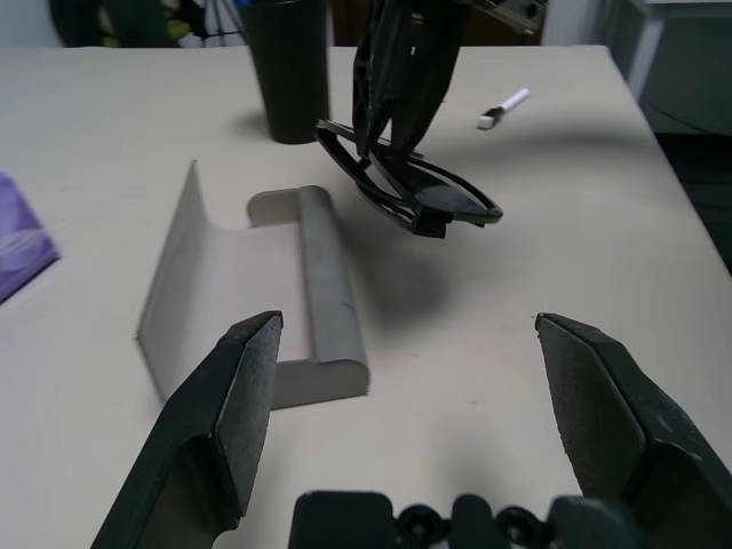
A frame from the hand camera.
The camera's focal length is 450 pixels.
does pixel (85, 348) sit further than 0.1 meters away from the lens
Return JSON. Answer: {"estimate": true}
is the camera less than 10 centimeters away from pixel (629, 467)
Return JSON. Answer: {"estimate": true}
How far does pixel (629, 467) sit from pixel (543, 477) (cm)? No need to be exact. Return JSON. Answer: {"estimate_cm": 10}
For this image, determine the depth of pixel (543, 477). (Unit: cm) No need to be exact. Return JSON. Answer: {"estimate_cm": 16}
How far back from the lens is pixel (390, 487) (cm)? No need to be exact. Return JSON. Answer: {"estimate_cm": 16}
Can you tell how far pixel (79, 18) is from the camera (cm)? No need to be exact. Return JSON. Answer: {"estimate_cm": 140}
